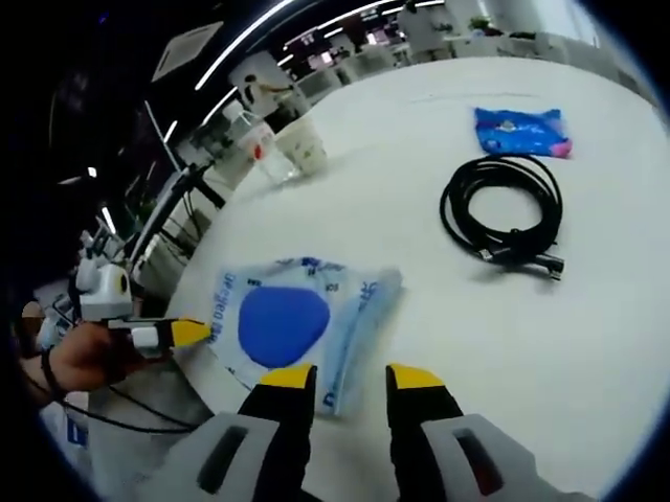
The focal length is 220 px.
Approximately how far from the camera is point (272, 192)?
0.38 m

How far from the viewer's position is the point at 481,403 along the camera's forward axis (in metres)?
0.09

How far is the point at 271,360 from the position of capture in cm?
16.8

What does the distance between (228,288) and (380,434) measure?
0.23 metres

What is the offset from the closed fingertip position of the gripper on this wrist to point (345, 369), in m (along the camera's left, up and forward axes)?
(0.010, -0.020, 0.013)

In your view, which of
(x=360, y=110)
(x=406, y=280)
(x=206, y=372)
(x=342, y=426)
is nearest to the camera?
(x=342, y=426)

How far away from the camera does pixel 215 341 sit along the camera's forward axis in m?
0.22

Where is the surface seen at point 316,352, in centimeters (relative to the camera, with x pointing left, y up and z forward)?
(2.1, -6.9, 15.7)

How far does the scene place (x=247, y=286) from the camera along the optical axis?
234 mm

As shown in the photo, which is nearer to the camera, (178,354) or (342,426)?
(342,426)

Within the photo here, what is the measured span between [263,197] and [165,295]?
146.6 centimetres

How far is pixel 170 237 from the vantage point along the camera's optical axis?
3.780 ft

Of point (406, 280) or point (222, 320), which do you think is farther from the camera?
point (222, 320)

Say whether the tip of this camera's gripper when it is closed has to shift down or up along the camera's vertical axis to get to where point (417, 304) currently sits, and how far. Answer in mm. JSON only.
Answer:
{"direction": "up", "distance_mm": 25}

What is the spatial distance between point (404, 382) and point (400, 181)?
0.653ft

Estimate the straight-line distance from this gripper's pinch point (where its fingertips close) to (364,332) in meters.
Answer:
0.02

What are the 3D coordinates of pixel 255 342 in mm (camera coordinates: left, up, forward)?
(82, -76, 185)

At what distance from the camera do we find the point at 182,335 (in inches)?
7.43

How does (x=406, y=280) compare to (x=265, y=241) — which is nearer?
(x=406, y=280)

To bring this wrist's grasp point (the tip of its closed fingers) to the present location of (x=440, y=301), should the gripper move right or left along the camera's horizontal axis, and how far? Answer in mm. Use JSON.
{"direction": "right", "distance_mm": 53}

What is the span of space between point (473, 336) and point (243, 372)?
0.20 metres

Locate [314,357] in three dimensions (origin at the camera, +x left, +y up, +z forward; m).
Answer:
(0.023, -0.073, 0.156)

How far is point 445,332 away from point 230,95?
5.30 meters

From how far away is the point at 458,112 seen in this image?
10.24 inches

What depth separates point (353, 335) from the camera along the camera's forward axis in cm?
14.9

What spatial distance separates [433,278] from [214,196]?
0.72m

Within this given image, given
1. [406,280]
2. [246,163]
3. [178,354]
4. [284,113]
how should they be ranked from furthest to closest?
[246,163]
[284,113]
[178,354]
[406,280]
